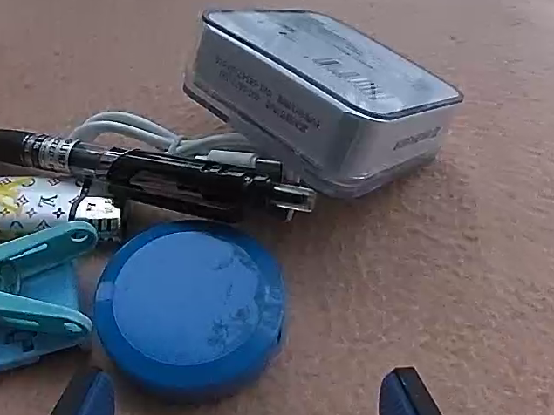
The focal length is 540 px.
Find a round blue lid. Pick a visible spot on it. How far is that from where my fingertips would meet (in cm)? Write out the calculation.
Where the fingertips would meet: pixel (249, 385), depth ≈ 12.9 cm
Round blue lid: pixel (190, 299), depth ≈ 13.5 cm
Ahead = object depth − fingertip depth = 13.5 − 12.9 = 0.6 cm
Right of the fingertips ≈ -1.5 cm
Down from the fingertips ≈ -2.1 cm
Distance = √(ahead² + right² + down²) = √(0.6² + (-1.5)² + (-2.1)²) = 2.6 cm
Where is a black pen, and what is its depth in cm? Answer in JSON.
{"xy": [205, 188], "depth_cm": 14.6}
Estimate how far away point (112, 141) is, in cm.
18.4
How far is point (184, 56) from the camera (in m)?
0.214
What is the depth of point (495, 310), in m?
0.147
